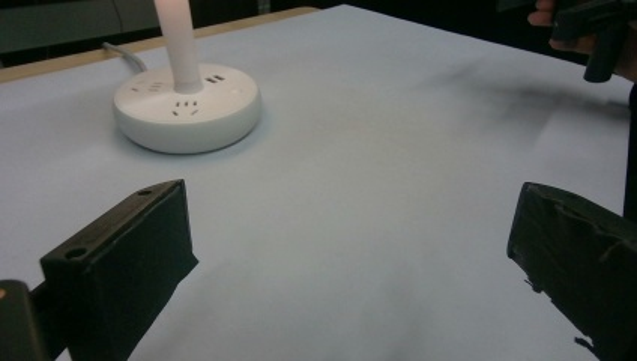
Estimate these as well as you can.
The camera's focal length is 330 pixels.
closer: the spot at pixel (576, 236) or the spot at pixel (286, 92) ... The spot at pixel (576, 236)
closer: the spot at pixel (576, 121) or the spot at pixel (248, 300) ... The spot at pixel (248, 300)
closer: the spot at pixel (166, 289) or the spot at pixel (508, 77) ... The spot at pixel (166, 289)
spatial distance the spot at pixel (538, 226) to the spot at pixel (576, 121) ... 35.4 cm
